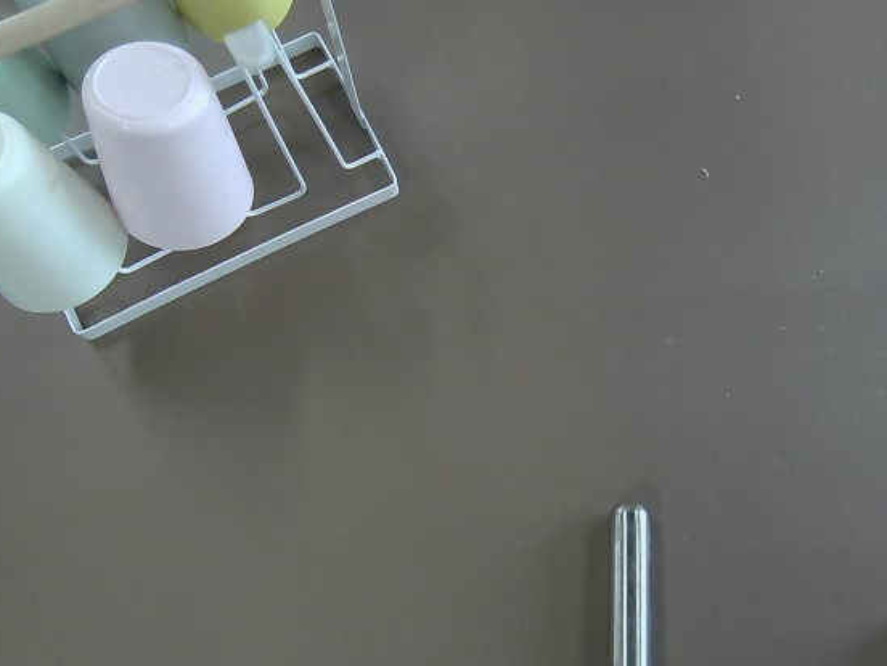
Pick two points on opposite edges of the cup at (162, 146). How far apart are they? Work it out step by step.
Actual span ~ 6.5 cm
Endpoints: (103, 170), (227, 120)
Apparent span = sqrt((227 - 103)**2 + (170 - 120)**2) = 134 px
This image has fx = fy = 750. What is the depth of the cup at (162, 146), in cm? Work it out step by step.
Distance = focal length * actual span / apparent span = 750 * 6.5 / 134 = 36.4 cm
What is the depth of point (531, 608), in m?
0.447
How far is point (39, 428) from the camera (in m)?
0.470
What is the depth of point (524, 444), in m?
0.468
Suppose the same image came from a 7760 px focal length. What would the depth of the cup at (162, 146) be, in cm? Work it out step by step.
Distance = focal length * actual span / apparent span = 7760 * 6.5 / 134 = 376.4 cm
